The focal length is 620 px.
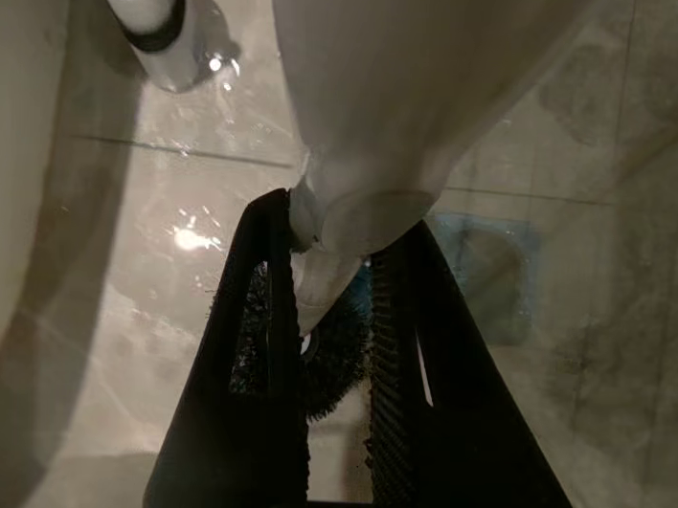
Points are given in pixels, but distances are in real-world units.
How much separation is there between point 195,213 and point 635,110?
487mm

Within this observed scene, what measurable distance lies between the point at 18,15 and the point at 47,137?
13.0 centimetres

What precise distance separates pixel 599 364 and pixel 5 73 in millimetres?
660

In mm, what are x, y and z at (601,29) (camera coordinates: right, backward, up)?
(277, -685, 240)

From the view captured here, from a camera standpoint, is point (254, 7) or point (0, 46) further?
point (254, 7)

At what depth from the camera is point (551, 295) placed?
2.268 ft

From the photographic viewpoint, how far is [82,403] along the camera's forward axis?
24.77 inches

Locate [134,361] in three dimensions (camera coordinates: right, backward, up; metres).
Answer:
(-0.218, -0.638, -0.114)

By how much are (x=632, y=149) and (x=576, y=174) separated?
0.069 m

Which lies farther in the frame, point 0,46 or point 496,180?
point 496,180

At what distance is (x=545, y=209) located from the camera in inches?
27.09

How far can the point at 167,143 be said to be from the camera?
64.1cm

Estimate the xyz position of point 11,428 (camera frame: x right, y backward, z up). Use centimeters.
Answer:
(-34.6, -61.8, -18.5)

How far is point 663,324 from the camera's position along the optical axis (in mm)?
706

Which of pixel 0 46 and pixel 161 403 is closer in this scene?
pixel 0 46

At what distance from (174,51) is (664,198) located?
54.0cm

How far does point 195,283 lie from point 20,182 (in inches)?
7.96

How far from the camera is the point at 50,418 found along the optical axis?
0.624 metres

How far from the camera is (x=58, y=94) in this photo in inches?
24.51

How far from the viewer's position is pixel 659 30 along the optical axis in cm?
70.2

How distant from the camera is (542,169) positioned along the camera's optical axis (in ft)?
2.250
